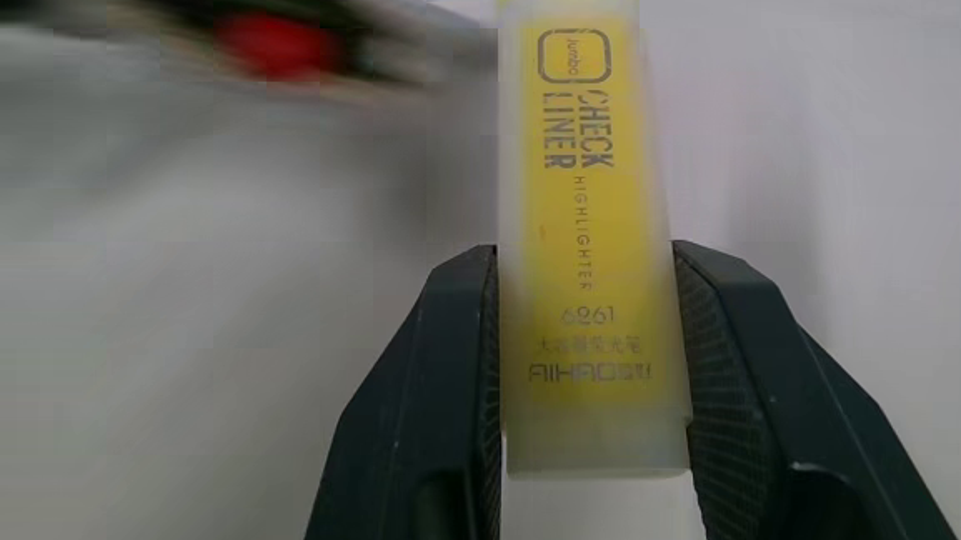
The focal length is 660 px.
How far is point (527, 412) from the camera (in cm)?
8.2
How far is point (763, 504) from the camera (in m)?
0.060
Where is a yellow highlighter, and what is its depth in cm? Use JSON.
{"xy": [593, 377], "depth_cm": 8.3}
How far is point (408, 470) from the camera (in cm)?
5.9
